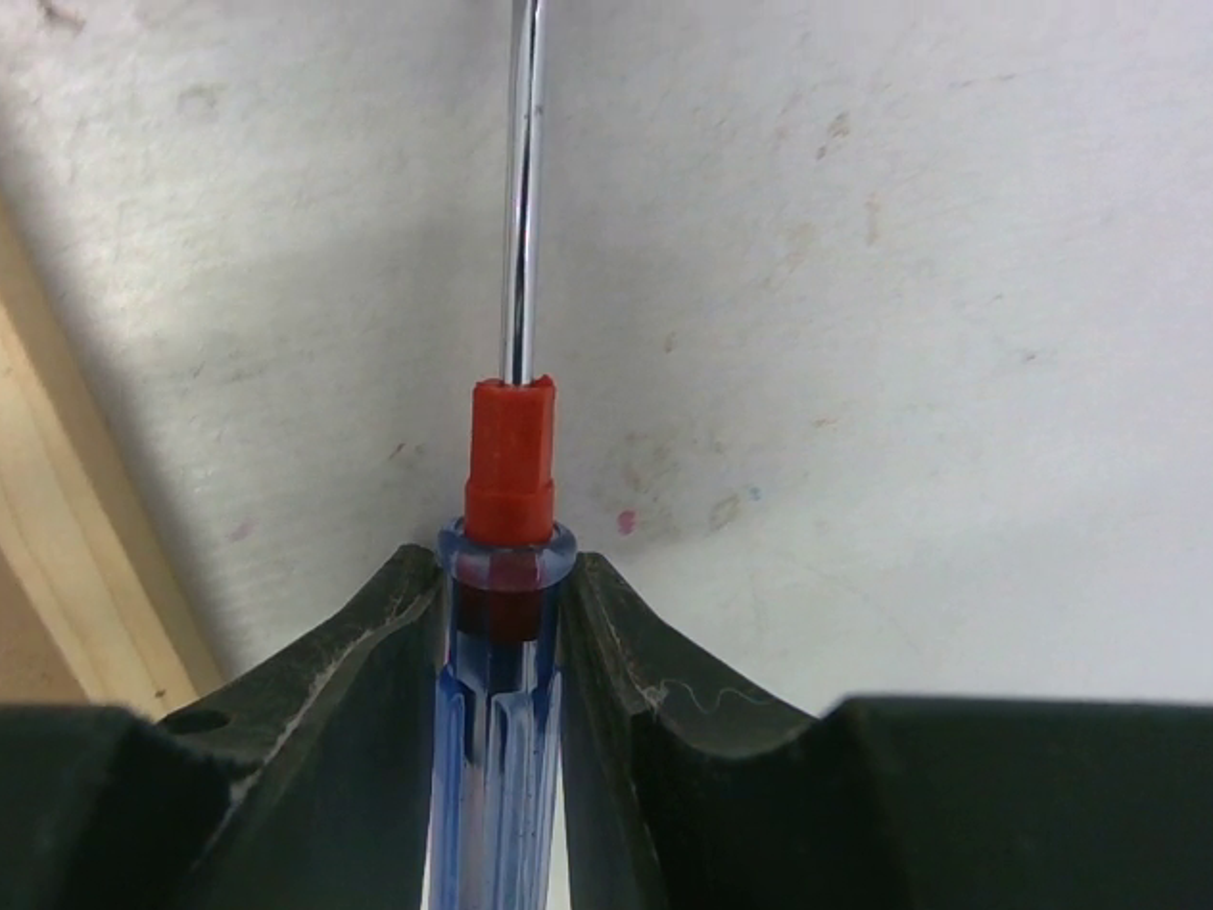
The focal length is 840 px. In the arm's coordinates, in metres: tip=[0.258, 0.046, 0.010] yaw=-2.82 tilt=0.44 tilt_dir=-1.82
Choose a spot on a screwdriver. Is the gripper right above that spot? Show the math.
Screwdriver: at (505, 548)
Going straight down, the gripper lands at: (496, 561)
Gap right in the picture ≈ -0.003 m
Gap up in the picture ≈ 0.017 m
Picture right, in the arm's axes = (cos(yaw), sin(yaw)) = (cos(-2.82), sin(-2.82)) = (-0.949, -0.316)
Picture up, in the arm's axes = (-sin(yaw), cos(yaw)) = (0.316, -0.949)
Move = gap right × picture right + gap up × picture up = -0.003 × (-0.949, -0.316) + 0.017 × (0.316, -0.949) = (0.008, -0.015) m
New position = tip + move = (0.258, 0.046) + (0.008, -0.015) = (0.266, 0.031) m
Length of the move = √(0.008² + (-0.015)²) = 0.017 m
Lined up (within 0.02 m)? 0.017 < 0.02, so yes
